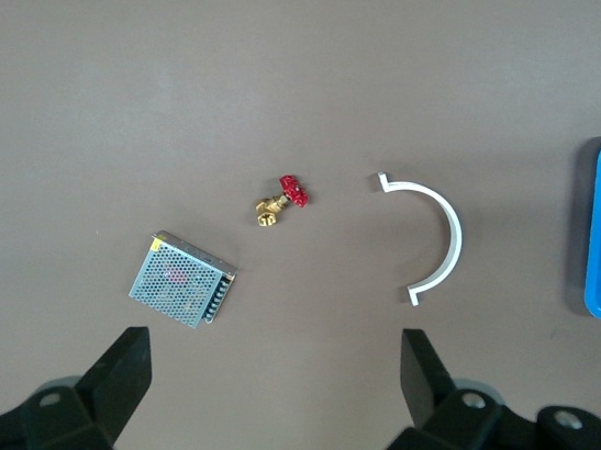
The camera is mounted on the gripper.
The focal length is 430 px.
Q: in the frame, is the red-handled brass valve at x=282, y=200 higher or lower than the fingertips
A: higher
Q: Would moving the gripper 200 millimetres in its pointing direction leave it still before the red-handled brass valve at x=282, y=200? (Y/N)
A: Y
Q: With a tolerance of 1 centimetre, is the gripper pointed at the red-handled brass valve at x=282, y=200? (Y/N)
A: N
